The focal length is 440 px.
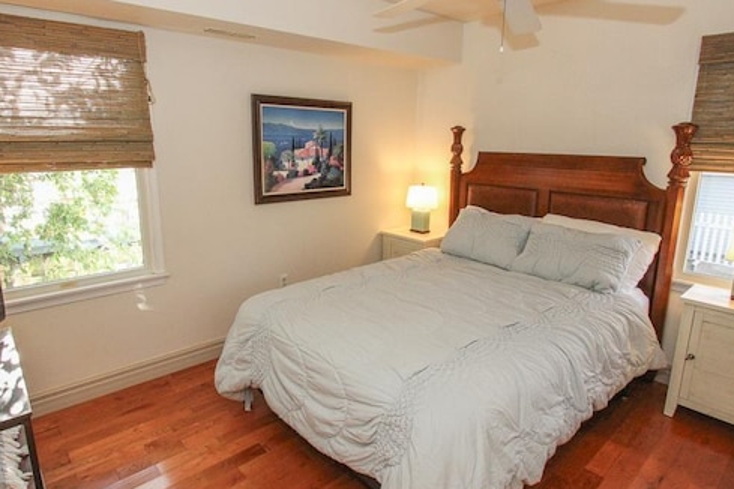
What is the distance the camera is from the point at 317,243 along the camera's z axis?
353cm

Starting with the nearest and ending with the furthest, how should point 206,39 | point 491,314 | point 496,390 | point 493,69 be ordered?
point 496,390
point 491,314
point 206,39
point 493,69

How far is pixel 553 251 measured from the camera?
9.08 feet

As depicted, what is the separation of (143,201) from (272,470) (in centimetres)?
169

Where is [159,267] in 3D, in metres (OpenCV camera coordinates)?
(-1.31, 0.14, 2.71)

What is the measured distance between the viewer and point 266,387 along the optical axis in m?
2.16

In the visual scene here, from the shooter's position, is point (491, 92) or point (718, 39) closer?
point (718, 39)

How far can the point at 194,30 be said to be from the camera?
2465mm

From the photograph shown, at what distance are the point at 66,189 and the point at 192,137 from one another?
758mm

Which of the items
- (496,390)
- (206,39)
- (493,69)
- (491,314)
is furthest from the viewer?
(493,69)

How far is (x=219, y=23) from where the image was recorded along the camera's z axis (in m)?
2.29

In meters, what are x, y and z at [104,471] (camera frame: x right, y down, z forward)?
(-1.22, 1.05, 2.02)

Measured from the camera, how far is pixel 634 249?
8.56 ft

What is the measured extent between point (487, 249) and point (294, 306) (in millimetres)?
1447

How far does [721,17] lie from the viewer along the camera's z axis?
8.06 ft

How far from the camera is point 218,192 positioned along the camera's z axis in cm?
287

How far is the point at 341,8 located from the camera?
8.86 feet

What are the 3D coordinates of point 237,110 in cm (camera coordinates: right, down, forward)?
(-86, -89, 284)

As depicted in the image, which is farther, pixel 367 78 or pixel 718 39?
pixel 367 78

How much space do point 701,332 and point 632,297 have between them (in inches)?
13.5

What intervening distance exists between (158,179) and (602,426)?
287 centimetres

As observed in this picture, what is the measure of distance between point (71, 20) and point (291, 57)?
4.41 feet

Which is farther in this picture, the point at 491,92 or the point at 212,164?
the point at 491,92
